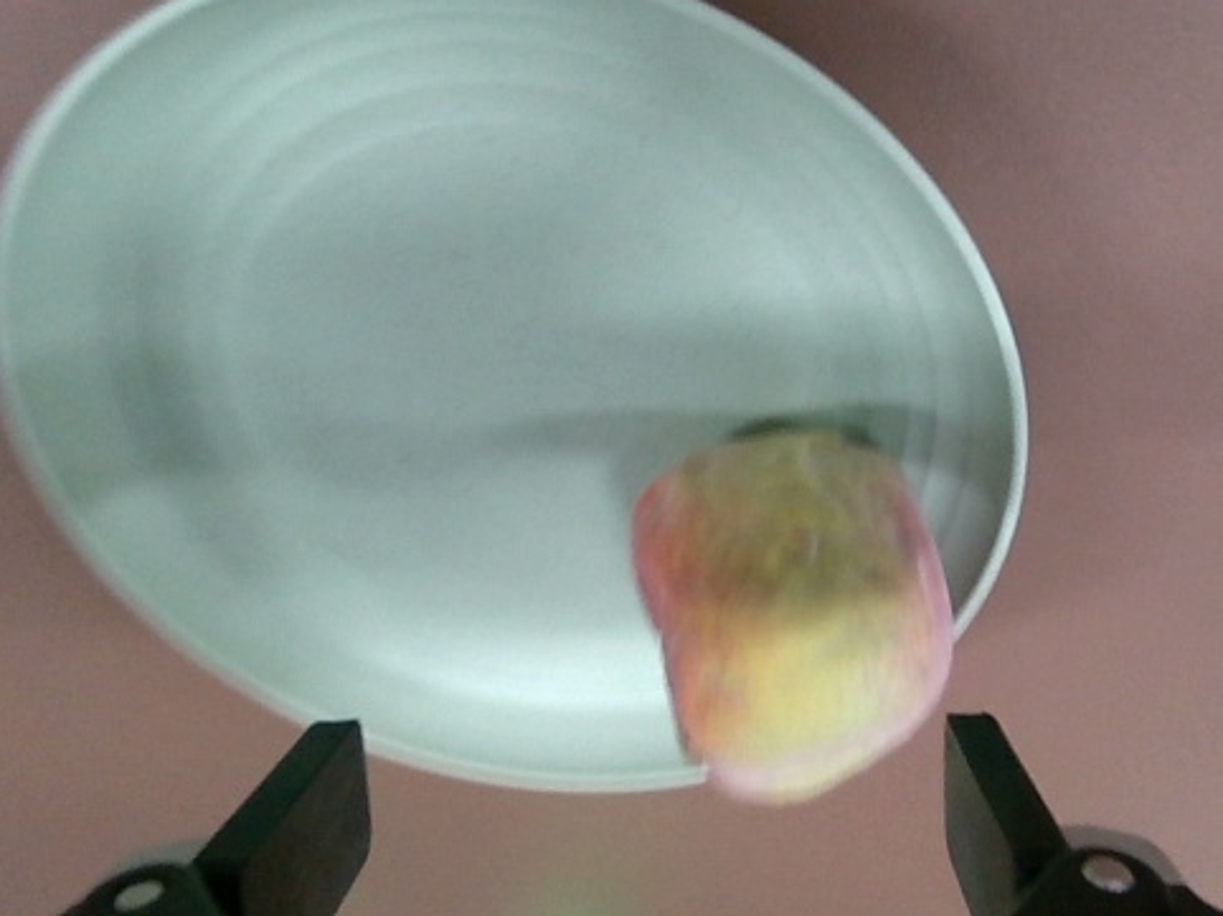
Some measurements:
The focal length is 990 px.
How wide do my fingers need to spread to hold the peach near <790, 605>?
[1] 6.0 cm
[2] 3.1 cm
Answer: 1
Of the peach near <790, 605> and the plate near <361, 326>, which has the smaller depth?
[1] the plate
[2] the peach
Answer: 2
